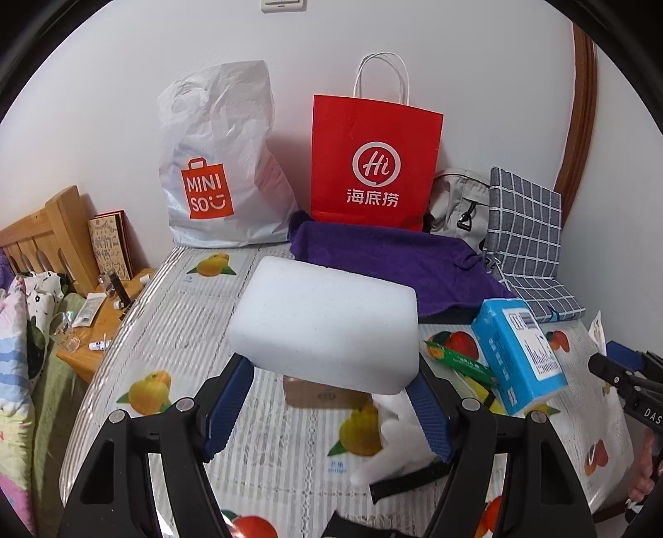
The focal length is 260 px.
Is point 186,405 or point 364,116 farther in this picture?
point 364,116

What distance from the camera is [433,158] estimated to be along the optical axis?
1.277 feet

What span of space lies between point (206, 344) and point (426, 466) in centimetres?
28.2

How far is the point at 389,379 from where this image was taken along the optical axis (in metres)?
0.092

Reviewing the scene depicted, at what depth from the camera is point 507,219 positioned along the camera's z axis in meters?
0.385

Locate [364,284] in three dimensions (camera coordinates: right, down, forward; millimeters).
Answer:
(16, -1, 112)

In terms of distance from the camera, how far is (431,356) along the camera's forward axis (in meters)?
0.244

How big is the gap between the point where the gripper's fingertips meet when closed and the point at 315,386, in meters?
0.093

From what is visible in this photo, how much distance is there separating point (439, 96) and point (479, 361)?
20.46 inches

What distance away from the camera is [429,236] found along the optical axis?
0.471 meters

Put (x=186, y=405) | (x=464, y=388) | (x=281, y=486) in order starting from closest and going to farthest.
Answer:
(x=186, y=405) < (x=281, y=486) < (x=464, y=388)

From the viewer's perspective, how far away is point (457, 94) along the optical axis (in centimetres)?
38.1

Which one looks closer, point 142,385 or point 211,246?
point 142,385

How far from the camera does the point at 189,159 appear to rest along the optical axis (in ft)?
1.016

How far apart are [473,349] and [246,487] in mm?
323

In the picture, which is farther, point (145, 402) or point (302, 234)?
point (302, 234)

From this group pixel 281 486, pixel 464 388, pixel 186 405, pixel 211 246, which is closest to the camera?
pixel 186 405

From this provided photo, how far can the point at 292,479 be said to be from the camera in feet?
0.598

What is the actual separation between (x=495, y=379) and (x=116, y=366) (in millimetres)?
493

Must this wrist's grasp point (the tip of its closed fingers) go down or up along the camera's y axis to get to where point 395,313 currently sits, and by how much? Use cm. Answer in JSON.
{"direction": "up", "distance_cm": 2.4}

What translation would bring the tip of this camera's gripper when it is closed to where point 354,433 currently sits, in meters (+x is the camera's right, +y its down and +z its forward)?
(0.027, 0.111, 0.093)

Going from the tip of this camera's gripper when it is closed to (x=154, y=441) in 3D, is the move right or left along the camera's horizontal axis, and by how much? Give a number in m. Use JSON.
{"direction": "left", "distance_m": 0.054}

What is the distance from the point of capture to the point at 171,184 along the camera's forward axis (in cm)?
35.6

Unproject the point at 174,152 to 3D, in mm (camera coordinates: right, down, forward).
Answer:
(-239, -212, 304)

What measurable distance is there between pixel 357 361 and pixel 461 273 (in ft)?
1.373

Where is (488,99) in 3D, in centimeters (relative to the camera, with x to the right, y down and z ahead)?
(36.8, -43.3, 37.3)

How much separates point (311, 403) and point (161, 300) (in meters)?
0.278
